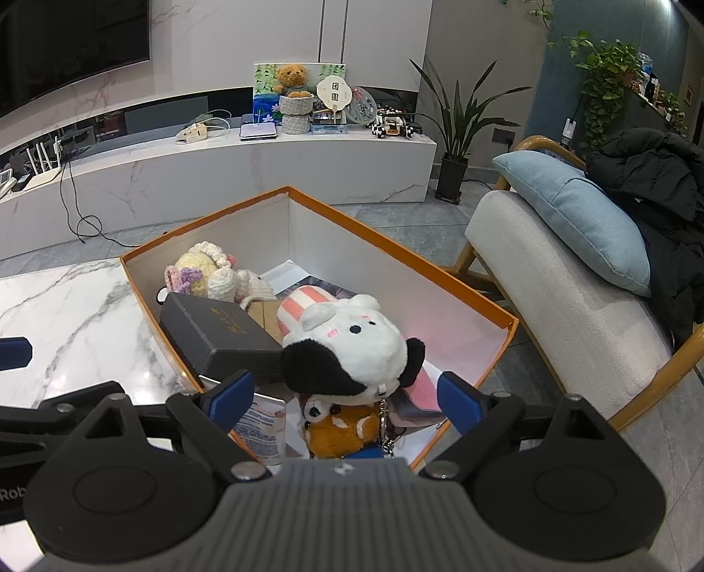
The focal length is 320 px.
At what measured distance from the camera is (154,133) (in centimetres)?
119.1

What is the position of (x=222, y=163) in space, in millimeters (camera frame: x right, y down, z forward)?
(-476, -510, 1134)

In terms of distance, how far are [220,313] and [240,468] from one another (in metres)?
0.200

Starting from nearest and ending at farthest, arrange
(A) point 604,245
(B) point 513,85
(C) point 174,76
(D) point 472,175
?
(A) point 604,245 < (C) point 174,76 < (B) point 513,85 < (D) point 472,175

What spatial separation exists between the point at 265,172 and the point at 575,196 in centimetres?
108.9

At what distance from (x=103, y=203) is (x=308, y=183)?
88.9 cm

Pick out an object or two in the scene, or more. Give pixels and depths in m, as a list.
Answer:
- Vaseline tube (264, 423): 0.195 m
- crocheted doll (198, 273): 0.275 m
- black-and-white plush cow (352, 348): 0.203 m
- small orange plush (343, 434): 0.228 m
- white armchair (550, 273): 0.537 m
- grey box (216, 330): 0.210 m

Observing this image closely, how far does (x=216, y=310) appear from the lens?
0.239m

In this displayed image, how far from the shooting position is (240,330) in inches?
9.08

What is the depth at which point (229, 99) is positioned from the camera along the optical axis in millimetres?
1203

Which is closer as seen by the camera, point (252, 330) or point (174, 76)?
point (252, 330)

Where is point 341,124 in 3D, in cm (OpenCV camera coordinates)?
(-2.1, -72.1, 125.3)

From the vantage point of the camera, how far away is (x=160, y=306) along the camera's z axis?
32.4cm

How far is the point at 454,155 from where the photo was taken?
143.6 cm

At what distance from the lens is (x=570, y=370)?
48.3 centimetres

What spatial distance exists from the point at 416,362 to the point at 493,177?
1949 millimetres

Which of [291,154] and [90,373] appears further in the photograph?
[291,154]

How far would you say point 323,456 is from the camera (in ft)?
0.758
